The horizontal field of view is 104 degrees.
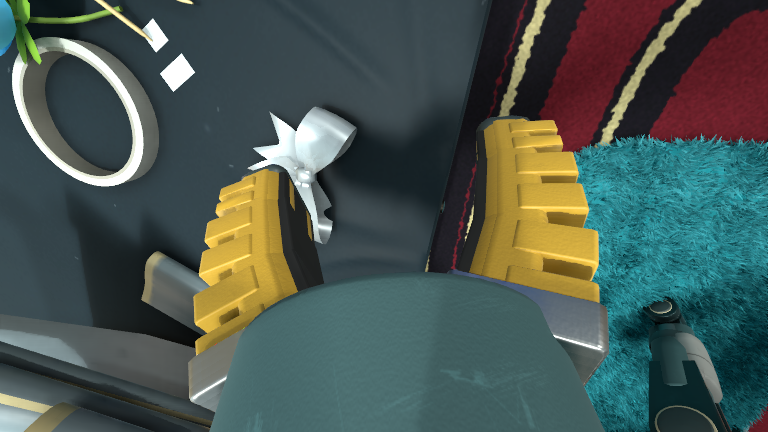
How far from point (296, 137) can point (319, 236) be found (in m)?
0.06

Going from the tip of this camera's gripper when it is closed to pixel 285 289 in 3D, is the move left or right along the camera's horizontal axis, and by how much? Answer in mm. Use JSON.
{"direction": "left", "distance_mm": 24}

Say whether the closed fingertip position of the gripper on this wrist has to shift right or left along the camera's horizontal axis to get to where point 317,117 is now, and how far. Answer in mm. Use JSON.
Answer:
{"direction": "left", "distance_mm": 37}

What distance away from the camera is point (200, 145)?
0.20m

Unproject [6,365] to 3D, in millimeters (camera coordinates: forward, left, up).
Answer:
(151, 187, -74)

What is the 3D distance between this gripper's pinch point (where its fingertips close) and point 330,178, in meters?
0.09

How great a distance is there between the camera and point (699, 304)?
0.45m

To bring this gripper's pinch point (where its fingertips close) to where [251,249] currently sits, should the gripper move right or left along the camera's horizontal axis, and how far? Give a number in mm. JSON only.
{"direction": "left", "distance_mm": 37}

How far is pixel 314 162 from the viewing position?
174 mm

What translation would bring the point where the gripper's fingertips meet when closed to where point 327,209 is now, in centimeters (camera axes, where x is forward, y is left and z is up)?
(8.6, 3.9, -0.6)

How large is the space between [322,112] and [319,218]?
71 mm

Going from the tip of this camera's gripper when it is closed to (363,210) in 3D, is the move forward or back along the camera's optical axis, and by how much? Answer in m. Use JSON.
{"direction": "forward", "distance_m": 0.083}

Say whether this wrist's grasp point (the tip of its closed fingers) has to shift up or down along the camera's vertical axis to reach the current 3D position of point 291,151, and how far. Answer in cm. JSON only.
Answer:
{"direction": "up", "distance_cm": 2.9}

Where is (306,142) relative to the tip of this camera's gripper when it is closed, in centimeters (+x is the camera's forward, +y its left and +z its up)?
(5.1, 4.4, 3.0)

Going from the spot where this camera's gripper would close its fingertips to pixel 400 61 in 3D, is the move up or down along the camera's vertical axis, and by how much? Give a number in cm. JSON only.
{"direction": "up", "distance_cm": 7.3}

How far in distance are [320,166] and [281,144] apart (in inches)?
1.37

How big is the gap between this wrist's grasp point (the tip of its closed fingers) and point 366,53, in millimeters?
92

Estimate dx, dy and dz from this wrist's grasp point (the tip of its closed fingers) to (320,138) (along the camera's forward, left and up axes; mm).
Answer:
(48, 35, 32)

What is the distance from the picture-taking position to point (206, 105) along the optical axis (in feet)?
0.63

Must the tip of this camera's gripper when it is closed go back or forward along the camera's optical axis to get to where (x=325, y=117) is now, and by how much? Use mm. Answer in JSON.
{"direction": "forward", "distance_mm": 48}
